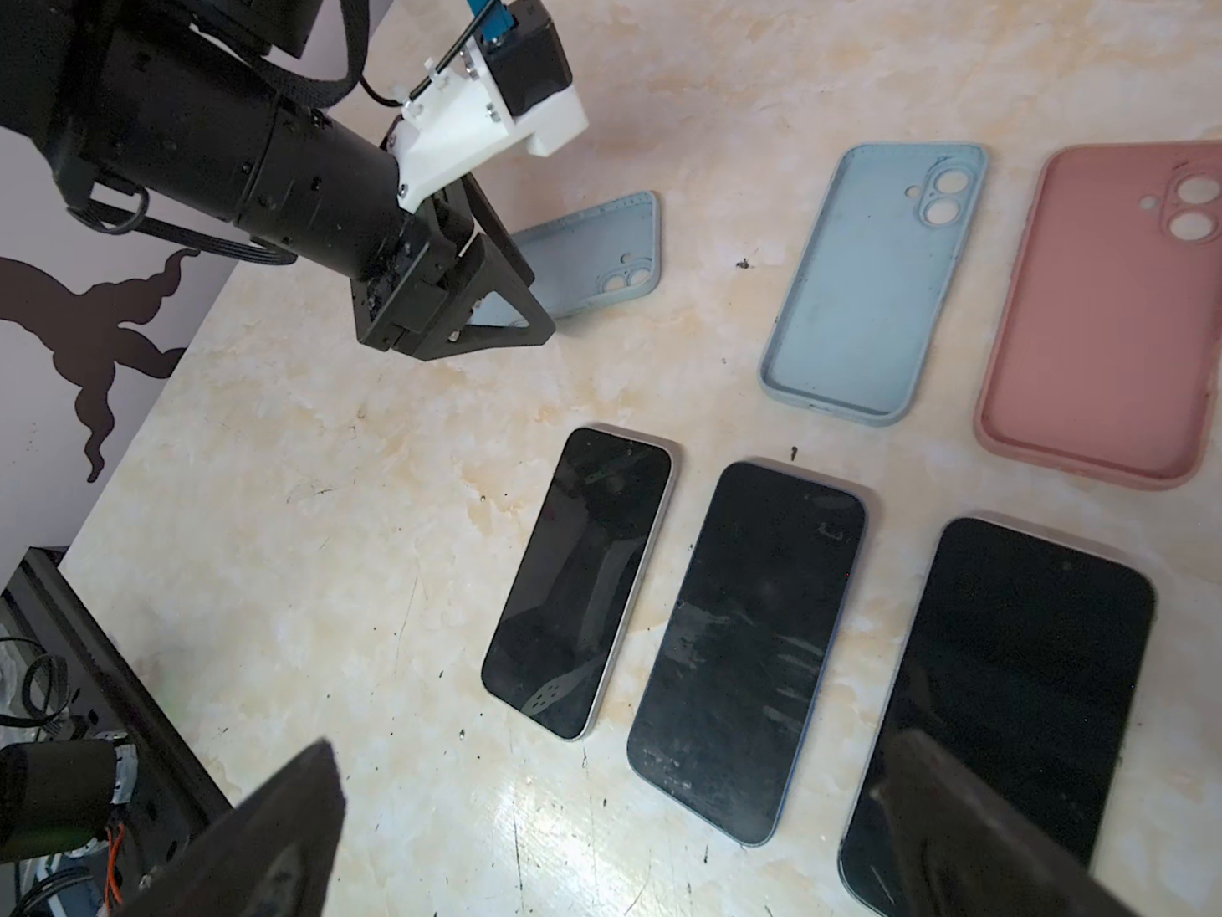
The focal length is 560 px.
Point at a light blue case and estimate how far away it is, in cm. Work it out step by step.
Position in the image: (845, 357)
Edge pixels: (826, 412), (915, 144)
Apparent size = sqrt((915 - 826)^2 + (412 - 144)^2) = 282 px
Actual size: about 15.2 cm
Distance from the camera = focal length * actual size / apparent size = 560 * 15.2 / 282 = 30.2 cm
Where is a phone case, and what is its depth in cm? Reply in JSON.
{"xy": [1117, 312], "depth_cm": 24.2}
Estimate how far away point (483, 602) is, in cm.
33.0
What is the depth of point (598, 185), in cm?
40.6
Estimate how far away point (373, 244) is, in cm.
25.7
